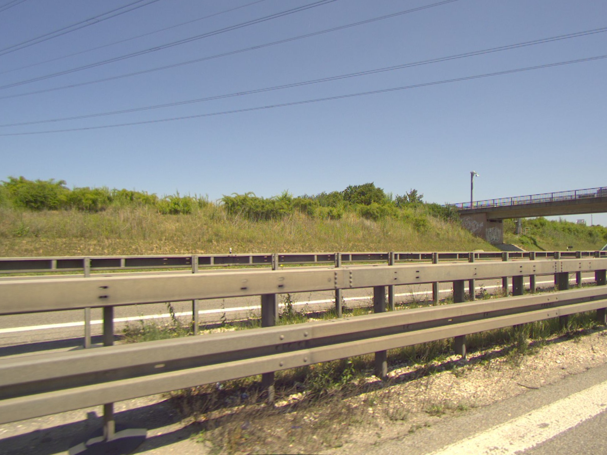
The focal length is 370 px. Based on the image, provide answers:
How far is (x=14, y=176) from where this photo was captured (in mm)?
27203

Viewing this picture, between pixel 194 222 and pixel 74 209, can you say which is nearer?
pixel 74 209

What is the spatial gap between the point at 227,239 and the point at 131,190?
10173 mm

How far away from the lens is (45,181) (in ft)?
93.5

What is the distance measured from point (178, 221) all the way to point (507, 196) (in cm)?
4240

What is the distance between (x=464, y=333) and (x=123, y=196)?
101 ft

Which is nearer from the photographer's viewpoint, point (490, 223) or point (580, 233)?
point (490, 223)

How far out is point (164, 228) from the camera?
2880cm

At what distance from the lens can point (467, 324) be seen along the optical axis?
417cm

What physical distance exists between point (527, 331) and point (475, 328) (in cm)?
221

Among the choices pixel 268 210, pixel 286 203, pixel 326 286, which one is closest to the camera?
pixel 326 286

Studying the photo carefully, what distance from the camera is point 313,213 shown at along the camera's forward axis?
3976cm

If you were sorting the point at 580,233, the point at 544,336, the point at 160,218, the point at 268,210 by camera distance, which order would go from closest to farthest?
1. the point at 544,336
2. the point at 160,218
3. the point at 268,210
4. the point at 580,233

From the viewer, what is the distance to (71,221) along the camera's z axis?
83.8ft

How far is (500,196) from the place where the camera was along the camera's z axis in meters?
51.5

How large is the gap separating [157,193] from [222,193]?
238 inches

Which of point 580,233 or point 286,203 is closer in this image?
point 286,203

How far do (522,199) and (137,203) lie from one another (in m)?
45.7

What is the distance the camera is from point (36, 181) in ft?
87.6

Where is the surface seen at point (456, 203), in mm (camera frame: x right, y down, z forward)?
(22779, -3520, 56863)

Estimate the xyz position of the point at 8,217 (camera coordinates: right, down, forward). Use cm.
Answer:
(-1953, -63, 2392)

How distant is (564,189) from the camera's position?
44.9m

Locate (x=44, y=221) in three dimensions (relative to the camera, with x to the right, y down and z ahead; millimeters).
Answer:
(-17426, -374, 24482)
